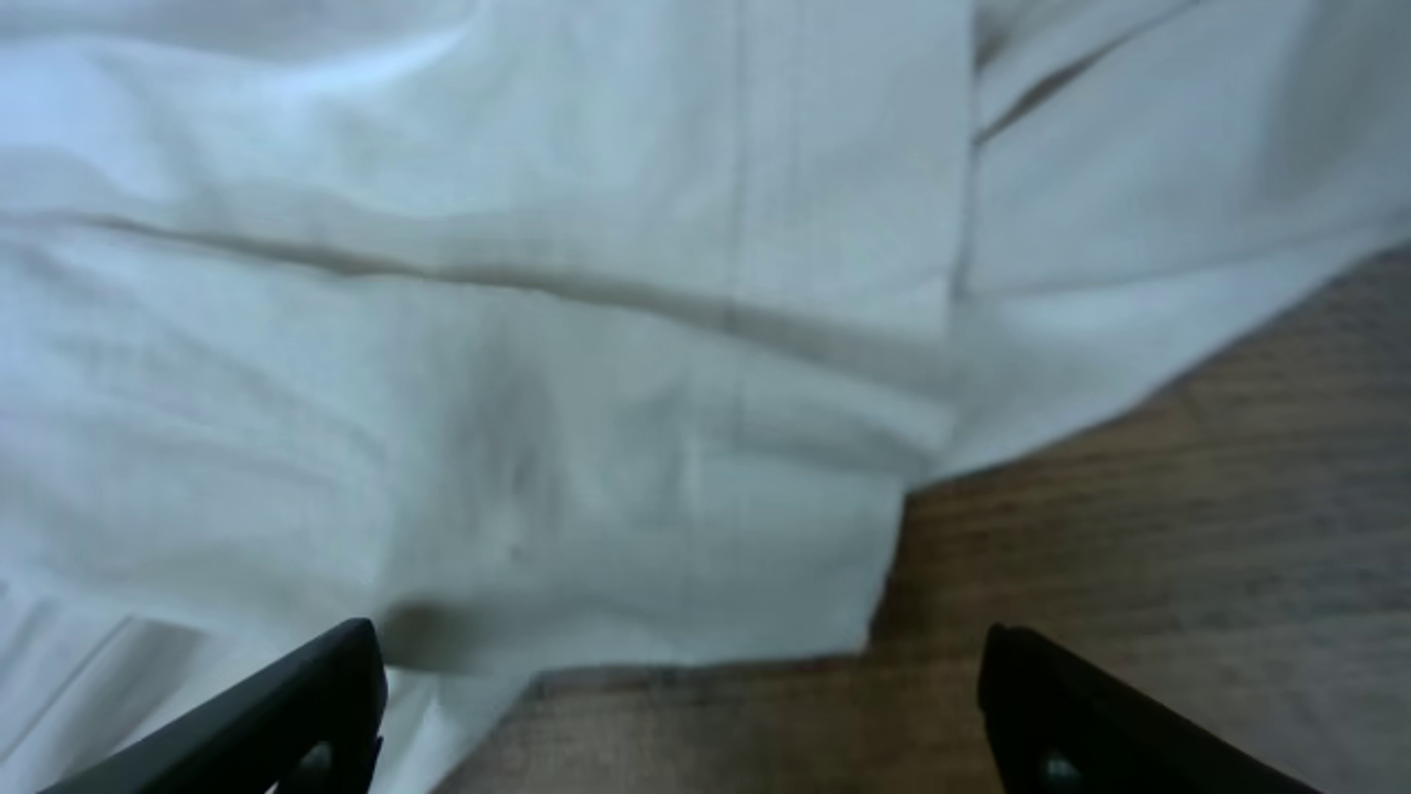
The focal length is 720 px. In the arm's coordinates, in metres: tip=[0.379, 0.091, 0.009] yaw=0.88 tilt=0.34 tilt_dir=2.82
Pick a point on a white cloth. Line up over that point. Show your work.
White cloth: pixel (525, 296)
Spot straight below the gripper: (711, 608)
Error right in the image ≈ -0.029 m
Error up in the image ≈ 0.047 m
Image right, in the arm's axes = (cos(yaw), sin(yaw)) = (cos(0.88), sin(0.88)) = (0.637, 0.771)
Image up, in the arm's axes = (-sin(yaw), cos(yaw)) = (-0.771, 0.637)
Move = error right * image right + error up * image up = -0.029 * (0.637, 0.771) + 0.047 * (-0.771, 0.637) = (-0.055, 0.008) m
Goal = tip + move = (0.379, 0.091) + (-0.055, 0.008) = (0.324, 0.099) m
Length of the move = sqrt((-0.055)^2 + 0.008^2) = 0.056 m
Lined up to begin with (within 0.02 m)? 0.056 >= 0.02, so no
